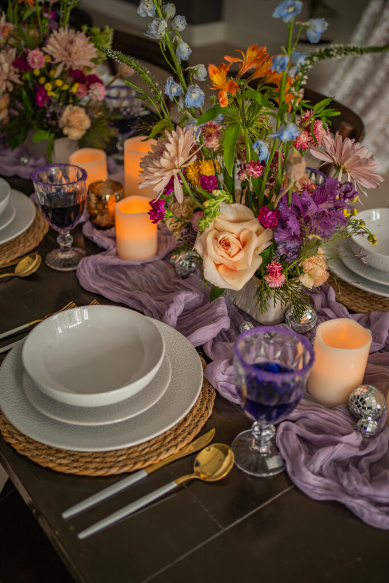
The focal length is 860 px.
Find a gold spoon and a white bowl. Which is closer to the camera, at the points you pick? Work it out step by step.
Gold spoon: pixel (201, 469), depth ≈ 95.1 cm
White bowl: pixel (93, 354), depth ≈ 105.3 cm
Depths: 95.1 < 105.3
Closer: gold spoon
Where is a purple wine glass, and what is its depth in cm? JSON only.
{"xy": [268, 391], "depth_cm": 89.3}
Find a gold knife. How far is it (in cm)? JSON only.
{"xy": [139, 476], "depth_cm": 93.1}
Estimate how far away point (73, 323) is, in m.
1.076
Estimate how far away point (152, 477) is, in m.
0.943
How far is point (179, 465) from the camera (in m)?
0.957
